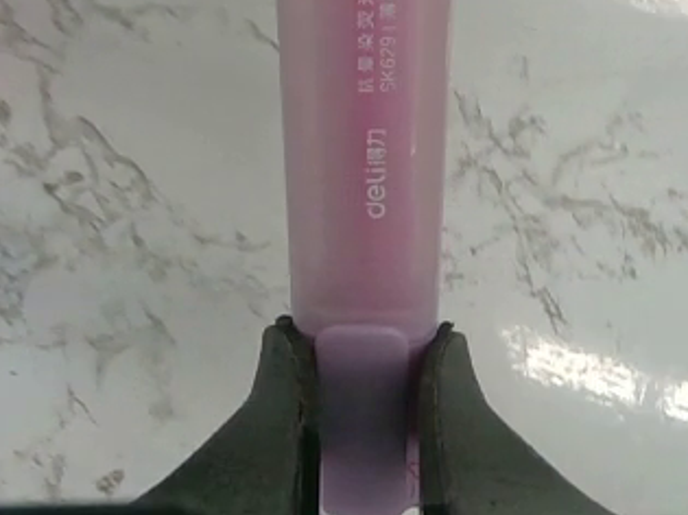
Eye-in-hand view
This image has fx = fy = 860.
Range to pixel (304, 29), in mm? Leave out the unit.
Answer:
120
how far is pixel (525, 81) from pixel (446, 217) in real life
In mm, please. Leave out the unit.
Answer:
49
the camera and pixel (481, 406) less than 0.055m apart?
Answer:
no
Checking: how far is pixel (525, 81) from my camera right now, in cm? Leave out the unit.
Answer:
26.3
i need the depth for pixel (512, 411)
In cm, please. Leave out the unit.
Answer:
28.2
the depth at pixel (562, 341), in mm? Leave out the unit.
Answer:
277
